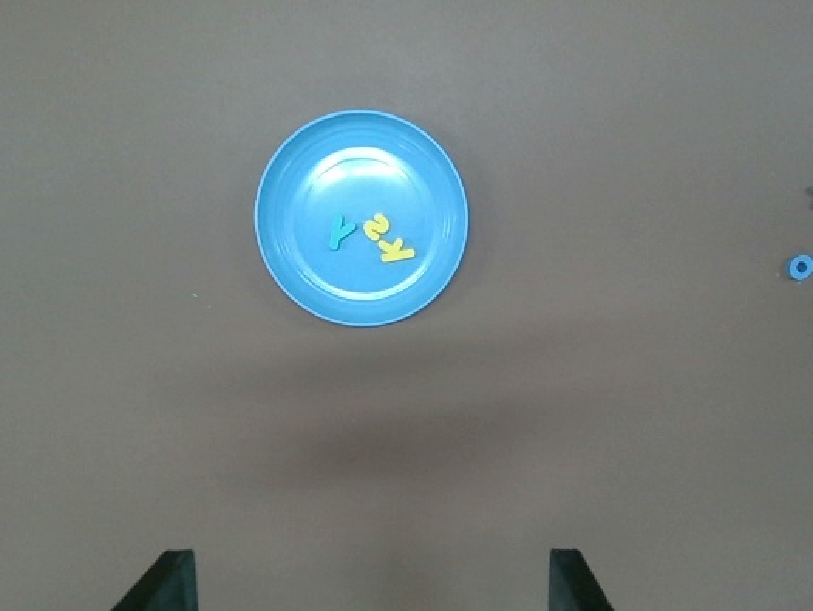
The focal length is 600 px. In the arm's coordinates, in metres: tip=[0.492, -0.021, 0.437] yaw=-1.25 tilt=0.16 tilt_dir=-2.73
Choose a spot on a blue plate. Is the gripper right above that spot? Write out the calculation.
Blue plate: at (362, 220)
Where the gripper would land: (394, 291)
Gap right in the image: about -0.029 m
Gap up in the image: about 0.069 m
Image right, in the arm's axes = (cos(yaw), sin(yaw)) = (cos(-1.25), sin(-1.25)) = (0.315, -0.949)
Image up, in the arm's axes = (-sin(yaw), cos(yaw)) = (0.949, 0.315)
Move = gap right * image right + gap up * image up = -0.029 * (0.315, -0.949) + 0.069 * (0.949, 0.315) = (0.056, 0.049) m
New position = tip + move = (0.492, -0.021) + (0.056, 0.049) = (0.548, 0.028) m
Length of the move = sqrt(0.056^2 + 0.049^2) = 0.074 m
Lined up (within 0.02 m)? 0.074 >= 0.02, so no
